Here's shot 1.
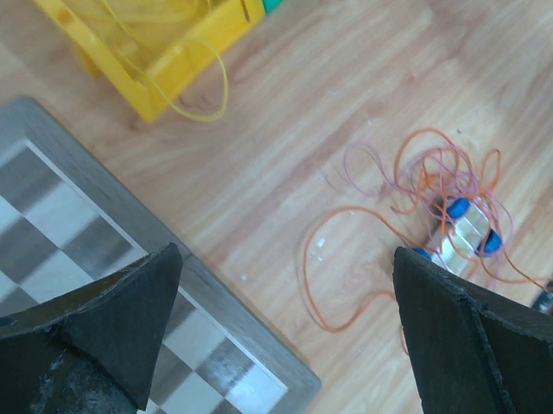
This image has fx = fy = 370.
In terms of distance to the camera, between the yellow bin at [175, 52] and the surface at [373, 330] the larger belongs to the surface at [373, 330].
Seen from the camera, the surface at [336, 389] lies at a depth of 12.2 in.
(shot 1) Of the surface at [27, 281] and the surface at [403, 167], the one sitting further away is the surface at [403, 167].
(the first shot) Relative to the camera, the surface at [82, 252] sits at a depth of 9.4 in.
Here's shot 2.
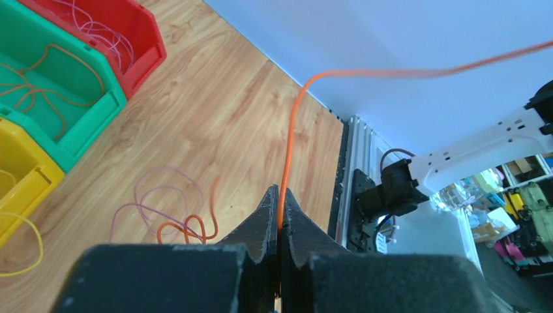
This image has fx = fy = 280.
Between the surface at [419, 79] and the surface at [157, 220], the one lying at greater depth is the surface at [419, 79].
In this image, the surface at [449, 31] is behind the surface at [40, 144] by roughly 14.6 in.
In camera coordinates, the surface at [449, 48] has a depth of 25.6 in.
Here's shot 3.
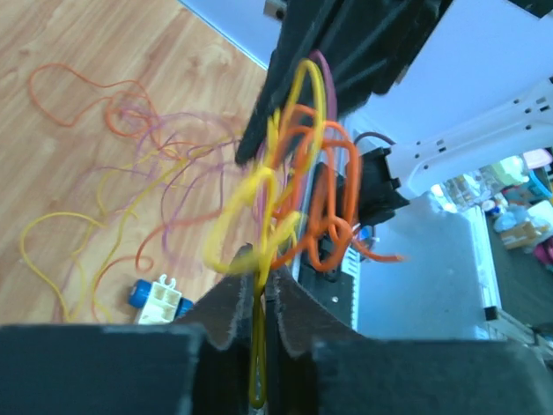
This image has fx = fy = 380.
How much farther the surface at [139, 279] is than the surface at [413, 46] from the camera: 8.8 in.
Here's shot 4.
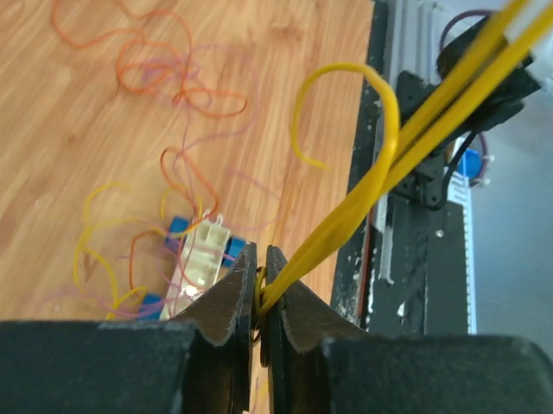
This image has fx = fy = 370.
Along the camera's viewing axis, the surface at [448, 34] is 24.2 in out.
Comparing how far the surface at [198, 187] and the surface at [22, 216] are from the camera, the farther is the surface at [198, 187].
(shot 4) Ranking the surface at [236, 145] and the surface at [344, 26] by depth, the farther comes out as the surface at [344, 26].
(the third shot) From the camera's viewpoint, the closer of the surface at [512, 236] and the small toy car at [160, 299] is the small toy car at [160, 299].
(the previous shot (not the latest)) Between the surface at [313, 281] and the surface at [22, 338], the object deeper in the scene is the surface at [313, 281].
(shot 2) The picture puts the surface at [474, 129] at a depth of 30.3 in.
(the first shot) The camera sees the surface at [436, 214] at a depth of 13.6 in.
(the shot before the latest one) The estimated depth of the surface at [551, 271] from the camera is 145.0 in.
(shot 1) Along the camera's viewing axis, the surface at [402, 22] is 13.6 in out.
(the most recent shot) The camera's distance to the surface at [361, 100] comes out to 18.6 in.
